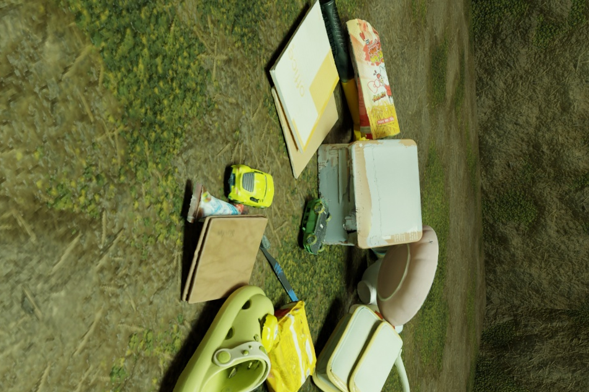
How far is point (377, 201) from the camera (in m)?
0.895
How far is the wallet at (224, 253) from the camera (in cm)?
65.2
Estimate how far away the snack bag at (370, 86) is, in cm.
102.6
